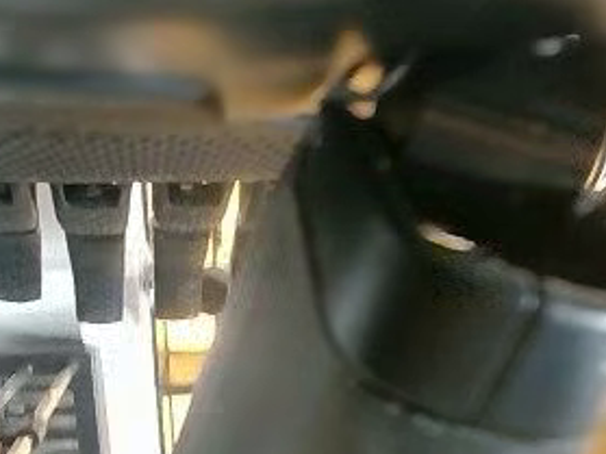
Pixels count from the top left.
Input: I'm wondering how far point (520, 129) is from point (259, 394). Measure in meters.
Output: Straight line: 0.031 m.
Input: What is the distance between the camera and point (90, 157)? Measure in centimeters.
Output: Approximately 7.7 cm.
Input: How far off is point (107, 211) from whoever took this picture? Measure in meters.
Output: I'd say 0.117 m.
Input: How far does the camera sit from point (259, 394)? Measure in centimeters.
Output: Its depth is about 6.1 cm.
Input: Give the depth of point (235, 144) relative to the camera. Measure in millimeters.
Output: Depth: 72 mm.
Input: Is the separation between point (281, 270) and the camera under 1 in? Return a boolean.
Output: false
